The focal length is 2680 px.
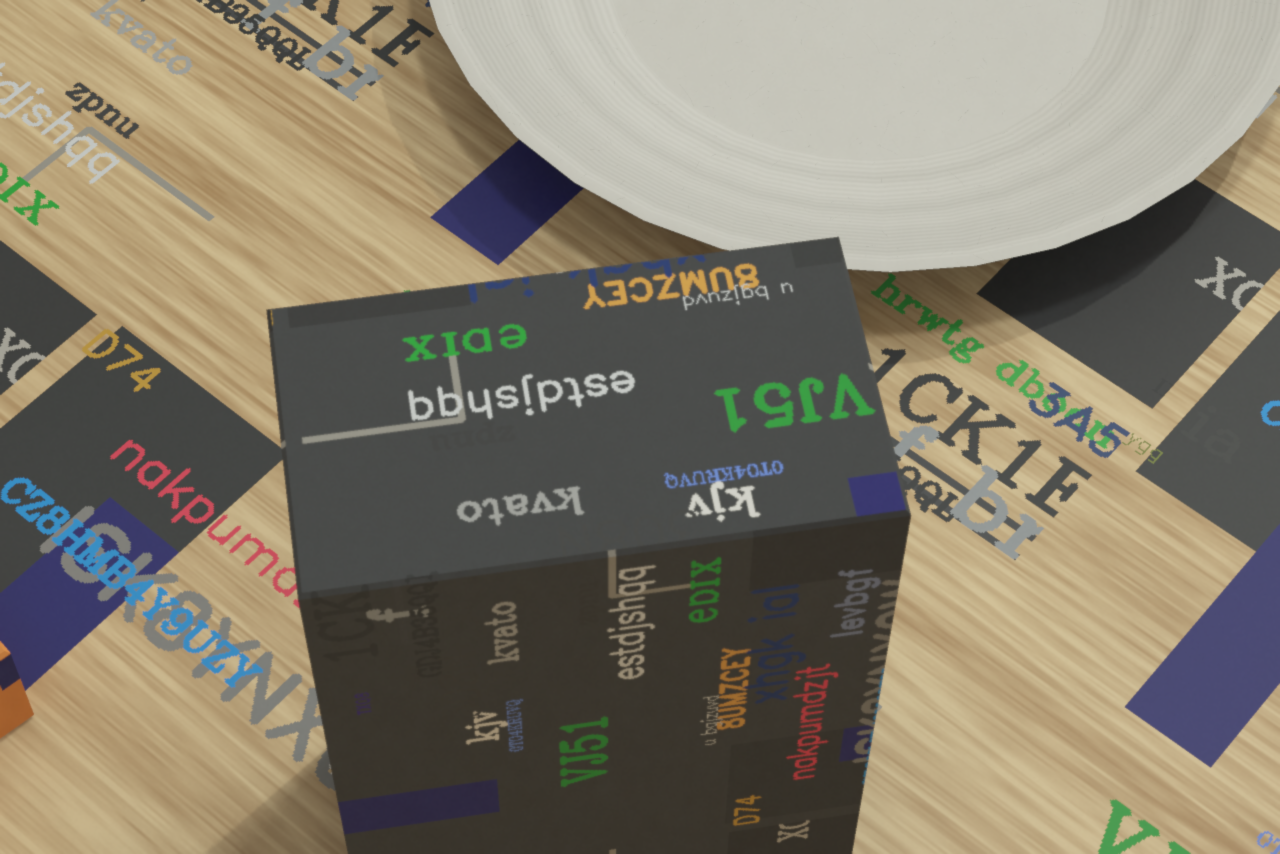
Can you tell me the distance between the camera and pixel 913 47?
27.68 inches

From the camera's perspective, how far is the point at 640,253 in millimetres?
670

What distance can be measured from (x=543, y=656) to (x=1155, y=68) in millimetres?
306

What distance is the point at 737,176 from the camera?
670mm

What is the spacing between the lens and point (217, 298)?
66.1 cm

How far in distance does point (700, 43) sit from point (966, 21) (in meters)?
0.071

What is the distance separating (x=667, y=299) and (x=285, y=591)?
18.4 centimetres

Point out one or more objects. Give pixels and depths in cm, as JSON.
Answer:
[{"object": "box", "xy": [595, 555], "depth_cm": 43.5}]

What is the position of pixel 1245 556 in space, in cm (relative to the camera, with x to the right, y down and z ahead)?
(14.0, 3.0, 62.3)

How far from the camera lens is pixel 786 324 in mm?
461

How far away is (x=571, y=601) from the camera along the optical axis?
17.55 inches

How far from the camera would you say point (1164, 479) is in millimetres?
634

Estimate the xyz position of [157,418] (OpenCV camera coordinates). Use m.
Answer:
(-0.115, -0.002, 0.641)

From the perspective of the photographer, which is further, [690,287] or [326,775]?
[326,775]

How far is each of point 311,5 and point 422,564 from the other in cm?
31.6

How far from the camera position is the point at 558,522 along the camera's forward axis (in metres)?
0.438

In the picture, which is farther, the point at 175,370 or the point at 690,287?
the point at 175,370
